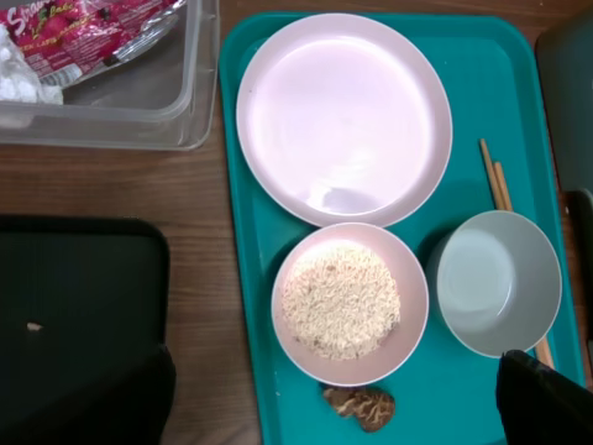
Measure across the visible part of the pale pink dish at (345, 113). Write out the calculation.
True size ≈ 18.7 cm
Edge pixels: (236, 119), (450, 119)
Size in pixels = 450 - 236 = 214 px
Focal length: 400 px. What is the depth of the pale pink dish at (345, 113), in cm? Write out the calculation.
Distance = focal length · true size / size in pixels = 400 · 18.7 / 214 = 35.0 cm
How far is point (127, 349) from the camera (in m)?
0.300
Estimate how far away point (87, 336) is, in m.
0.294
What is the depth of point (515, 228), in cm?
35.0
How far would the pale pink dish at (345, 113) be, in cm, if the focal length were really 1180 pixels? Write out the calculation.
Distance = focal length · true size / size in pixels = 1180 · 18.7 / 214 = 103.1 cm
